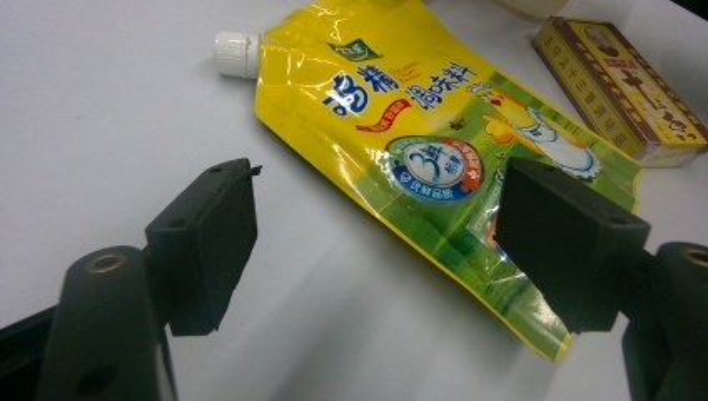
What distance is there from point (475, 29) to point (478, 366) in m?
0.238

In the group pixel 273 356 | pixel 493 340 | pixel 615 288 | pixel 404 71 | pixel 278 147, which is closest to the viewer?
pixel 615 288

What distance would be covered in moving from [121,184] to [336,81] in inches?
4.03

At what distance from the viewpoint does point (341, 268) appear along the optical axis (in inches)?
5.57

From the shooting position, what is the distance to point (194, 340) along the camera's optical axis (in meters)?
0.116

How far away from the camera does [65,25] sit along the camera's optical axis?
0.177 meters

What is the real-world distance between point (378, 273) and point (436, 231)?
0.093ft

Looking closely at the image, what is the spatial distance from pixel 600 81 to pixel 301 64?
0.187 metres

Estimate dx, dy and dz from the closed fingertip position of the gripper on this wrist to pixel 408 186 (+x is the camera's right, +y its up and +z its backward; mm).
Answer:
(17, 1, -36)

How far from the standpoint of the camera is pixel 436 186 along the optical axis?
0.144 m

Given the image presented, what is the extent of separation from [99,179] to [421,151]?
0.128 metres

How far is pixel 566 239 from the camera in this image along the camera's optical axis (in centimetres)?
7.8

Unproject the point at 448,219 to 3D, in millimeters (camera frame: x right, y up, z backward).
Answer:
(36, -7, -138)

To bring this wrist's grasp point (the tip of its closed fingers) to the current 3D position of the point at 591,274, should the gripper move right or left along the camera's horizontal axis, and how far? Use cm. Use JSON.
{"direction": "right", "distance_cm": 4.3}

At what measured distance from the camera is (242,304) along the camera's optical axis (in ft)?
0.412

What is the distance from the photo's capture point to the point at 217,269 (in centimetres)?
8.0

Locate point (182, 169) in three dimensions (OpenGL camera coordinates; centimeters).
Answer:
(-7.0, 1.3, -14.8)

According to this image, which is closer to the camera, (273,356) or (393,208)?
(273,356)

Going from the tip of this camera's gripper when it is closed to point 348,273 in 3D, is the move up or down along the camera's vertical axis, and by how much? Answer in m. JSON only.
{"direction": "down", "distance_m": 0.033}

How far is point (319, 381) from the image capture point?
0.118 meters

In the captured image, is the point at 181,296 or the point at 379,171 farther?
the point at 379,171

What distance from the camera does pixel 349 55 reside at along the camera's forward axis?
0.193 metres

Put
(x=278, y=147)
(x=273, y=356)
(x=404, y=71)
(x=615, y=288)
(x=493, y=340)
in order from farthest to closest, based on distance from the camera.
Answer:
(x=404, y=71) → (x=278, y=147) → (x=493, y=340) → (x=273, y=356) → (x=615, y=288)

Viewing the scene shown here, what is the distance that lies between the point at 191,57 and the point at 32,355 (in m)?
0.162

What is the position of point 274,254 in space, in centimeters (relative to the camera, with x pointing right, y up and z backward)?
(-3.0, -2.0, -13.8)

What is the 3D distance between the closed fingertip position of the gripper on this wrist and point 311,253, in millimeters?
48

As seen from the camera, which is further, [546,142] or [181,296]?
[546,142]
